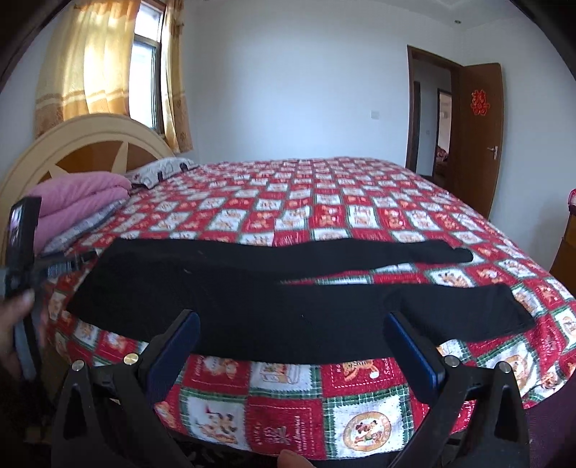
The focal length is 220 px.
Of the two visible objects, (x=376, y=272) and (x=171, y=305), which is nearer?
(x=171, y=305)

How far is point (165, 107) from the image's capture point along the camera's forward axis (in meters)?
1.44

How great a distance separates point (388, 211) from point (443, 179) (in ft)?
12.74

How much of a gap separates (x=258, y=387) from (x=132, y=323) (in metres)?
0.23

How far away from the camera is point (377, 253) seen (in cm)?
40.3

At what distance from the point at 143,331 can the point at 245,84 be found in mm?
2529

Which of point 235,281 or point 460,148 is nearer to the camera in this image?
point 235,281

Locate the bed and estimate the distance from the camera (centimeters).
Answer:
(324, 202), 67.6 centimeters

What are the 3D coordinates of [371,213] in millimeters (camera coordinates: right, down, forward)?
(234, -99, 603)

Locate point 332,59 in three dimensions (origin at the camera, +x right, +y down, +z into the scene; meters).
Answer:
(0.457, -2.047, 1.725)

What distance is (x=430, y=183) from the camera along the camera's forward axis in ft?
3.13

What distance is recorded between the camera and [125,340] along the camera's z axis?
25.2cm

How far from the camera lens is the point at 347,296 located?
1.025 feet

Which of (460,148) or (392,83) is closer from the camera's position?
(392,83)

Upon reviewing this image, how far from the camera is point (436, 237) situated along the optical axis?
473mm

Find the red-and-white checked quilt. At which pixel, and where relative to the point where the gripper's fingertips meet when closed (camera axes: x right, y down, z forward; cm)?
[288, 407], offset (-0.3, 13.9, 6.8)

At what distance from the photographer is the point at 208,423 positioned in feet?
0.59

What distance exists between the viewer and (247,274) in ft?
1.24

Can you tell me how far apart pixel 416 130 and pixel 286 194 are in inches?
155.67
